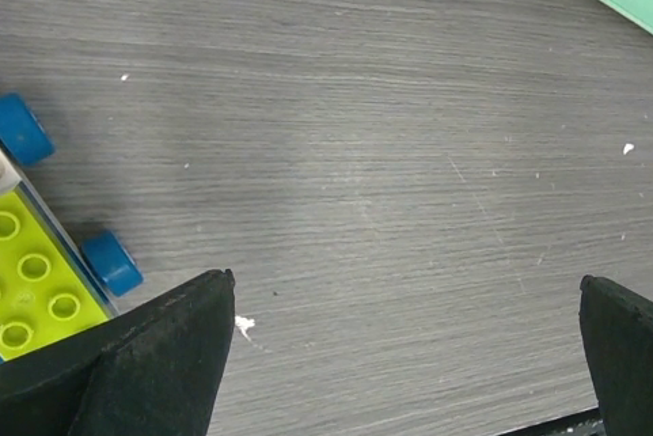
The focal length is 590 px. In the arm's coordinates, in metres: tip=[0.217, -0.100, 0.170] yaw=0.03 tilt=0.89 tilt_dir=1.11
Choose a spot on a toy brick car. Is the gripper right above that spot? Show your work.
Toy brick car: at (29, 284)
Spot straight below the gripper: (247, 213)
Error right in the picture ~ -0.087 m
Error up in the picture ~ -0.010 m
Picture right, in the arm's axes = (cos(yaw), sin(yaw)) = (cos(0.03), sin(0.03)) = (1.000, 0.030)
Picture up, in the arm's axes = (-sin(yaw), cos(yaw)) = (-0.030, 1.000)
Move = error right * picture right + error up * picture up = -0.087 * (1.000, 0.030) + (-0.010) * (-0.030, 1.000) = (-0.087, -0.013) m
New position = tip + move = (0.217, -0.100) + (-0.087, -0.013) = (0.130, -0.113) m
Distance to move = sqrt((-0.087)**2 + (-0.013)**2) = 0.088 m
Lined up (within 0.02 m)? 0.088 >= 0.02, so no
